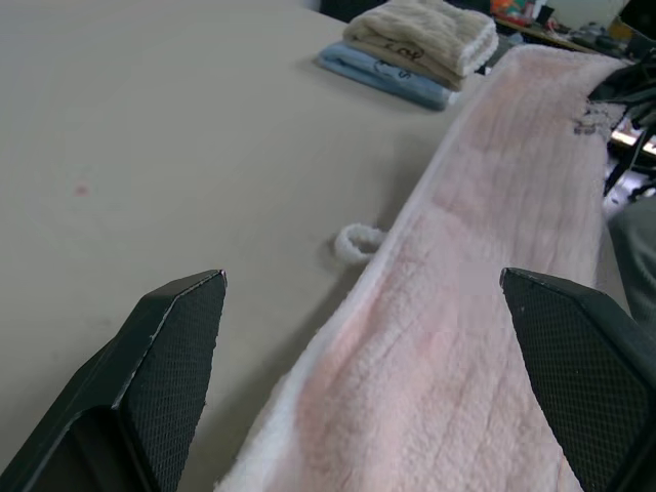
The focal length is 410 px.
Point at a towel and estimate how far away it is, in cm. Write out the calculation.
Position in the image: (340, 58)
Edges: (323, 51), (451, 102)
Size in the image = √((451 − 323)² + (102 − 51)²) = 138 px
Real size ≈ 16.6 cm
Distance from the camera = focal length × real size / size in the image = 410 × 16.6 / 138 = 49.3 cm
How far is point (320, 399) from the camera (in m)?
0.142
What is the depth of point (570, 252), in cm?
23.9
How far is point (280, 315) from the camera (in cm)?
18.3
